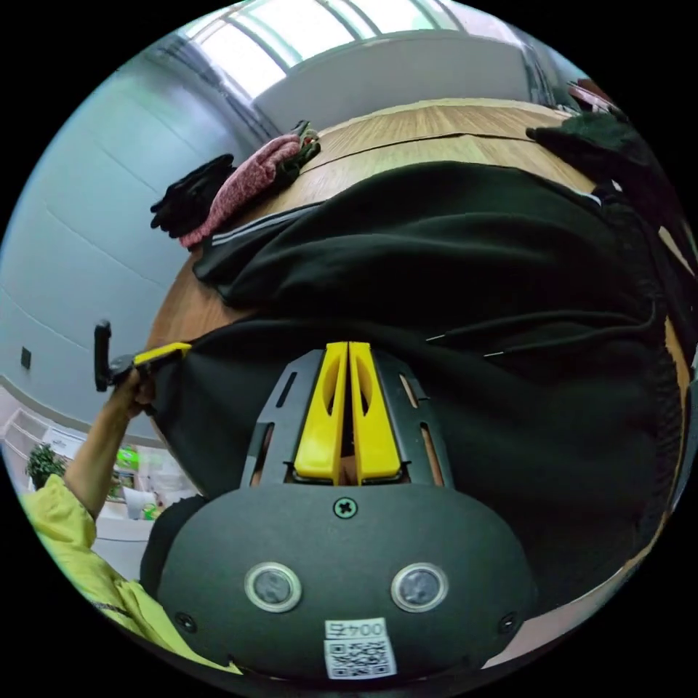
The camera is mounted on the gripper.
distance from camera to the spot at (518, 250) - 0.15m
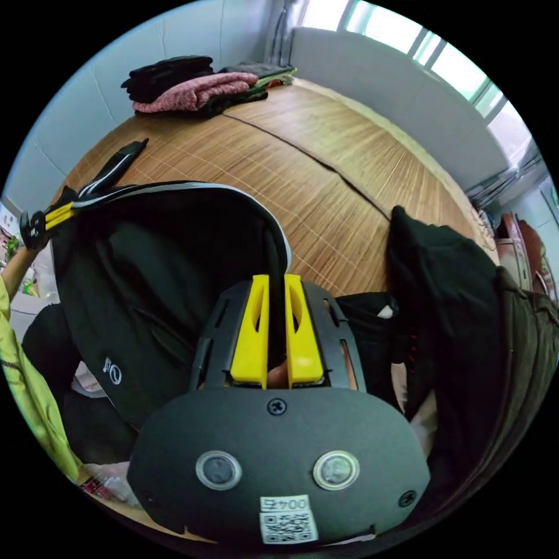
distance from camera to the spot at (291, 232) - 0.38m
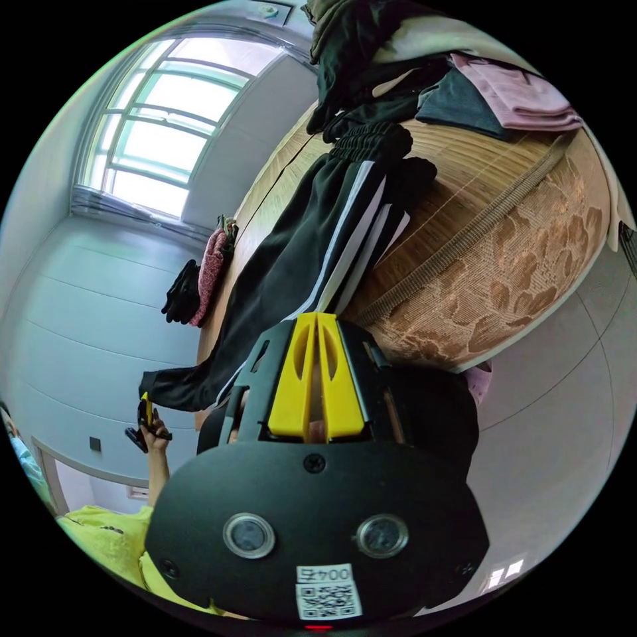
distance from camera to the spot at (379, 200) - 0.14m
